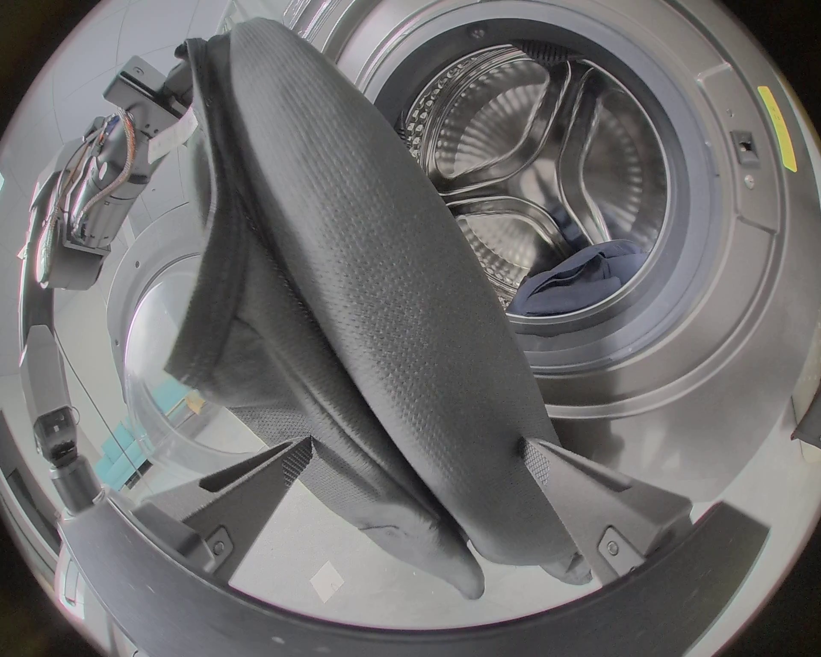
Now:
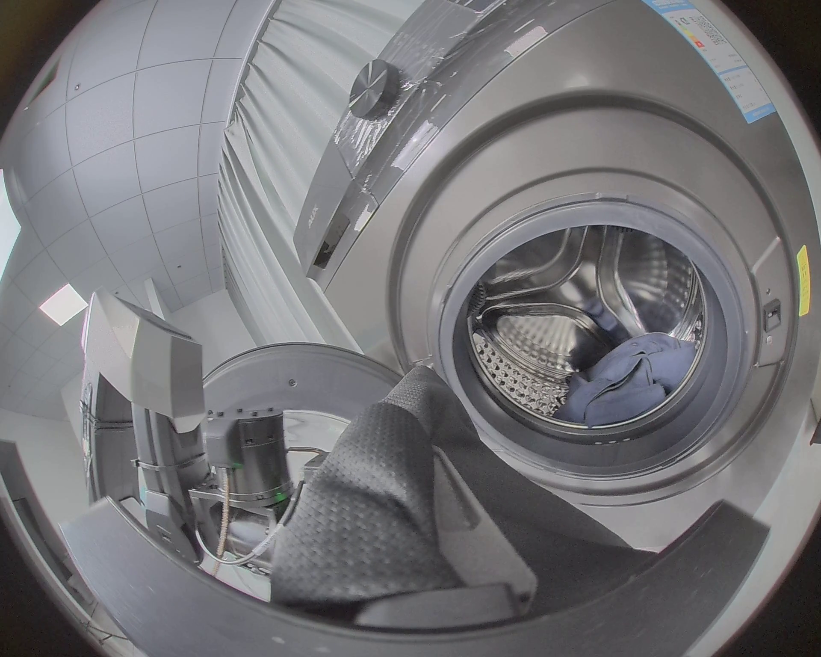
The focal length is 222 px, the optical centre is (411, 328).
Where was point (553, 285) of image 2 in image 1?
[511, 177]
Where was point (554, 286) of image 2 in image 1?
[512, 178]
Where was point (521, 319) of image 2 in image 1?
[478, 220]
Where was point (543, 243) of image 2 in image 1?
[505, 134]
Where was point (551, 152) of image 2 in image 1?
out of view
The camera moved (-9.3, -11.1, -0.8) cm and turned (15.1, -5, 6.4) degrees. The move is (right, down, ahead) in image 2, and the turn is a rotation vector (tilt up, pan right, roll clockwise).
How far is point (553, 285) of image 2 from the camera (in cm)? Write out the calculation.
Same point in image 1: (511, 177)
Lens distortion: too large to triangulate
Estimated depth ≈ 39.2 cm
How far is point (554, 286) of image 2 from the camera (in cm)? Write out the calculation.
Same point in image 1: (512, 178)
Lens distortion: too large to triangulate
Estimated depth ≈ 39.2 cm
